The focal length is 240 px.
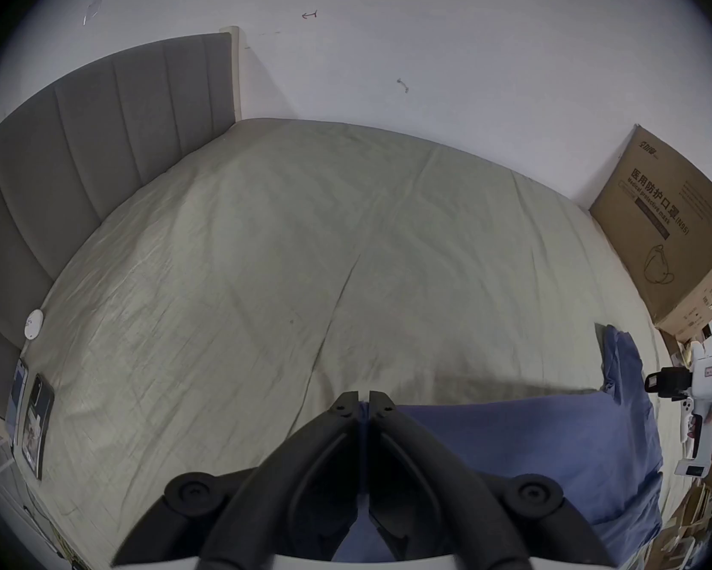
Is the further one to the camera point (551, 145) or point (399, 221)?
point (551, 145)

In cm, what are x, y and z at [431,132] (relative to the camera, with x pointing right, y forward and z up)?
(25.1, 69.5, 52.0)

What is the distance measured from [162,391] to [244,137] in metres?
0.681

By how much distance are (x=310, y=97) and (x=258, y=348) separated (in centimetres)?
83.7

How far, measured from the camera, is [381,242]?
0.333 m

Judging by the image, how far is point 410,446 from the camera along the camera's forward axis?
0.214 feet

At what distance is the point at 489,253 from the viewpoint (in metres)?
0.353

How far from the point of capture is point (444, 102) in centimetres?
60.7

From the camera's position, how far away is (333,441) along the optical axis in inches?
2.79

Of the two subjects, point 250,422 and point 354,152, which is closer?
point 250,422

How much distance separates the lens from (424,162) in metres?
0.550

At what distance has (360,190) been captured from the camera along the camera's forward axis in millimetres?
416

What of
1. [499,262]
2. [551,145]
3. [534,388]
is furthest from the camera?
[551,145]

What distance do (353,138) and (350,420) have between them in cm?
69.8

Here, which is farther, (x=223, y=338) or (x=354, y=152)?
(x=354, y=152)

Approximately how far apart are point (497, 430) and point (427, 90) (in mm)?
865

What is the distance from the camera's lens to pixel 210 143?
550mm

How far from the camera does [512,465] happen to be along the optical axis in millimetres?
147

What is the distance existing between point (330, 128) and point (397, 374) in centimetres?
72.7

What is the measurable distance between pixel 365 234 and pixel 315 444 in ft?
0.985

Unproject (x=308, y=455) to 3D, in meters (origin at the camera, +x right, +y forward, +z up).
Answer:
(-0.015, 0.061, -0.052)

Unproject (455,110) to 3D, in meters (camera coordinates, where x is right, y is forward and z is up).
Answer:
(0.317, 0.617, 0.572)

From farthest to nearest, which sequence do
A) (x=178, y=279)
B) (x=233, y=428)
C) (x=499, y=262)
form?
1. (x=499, y=262)
2. (x=178, y=279)
3. (x=233, y=428)
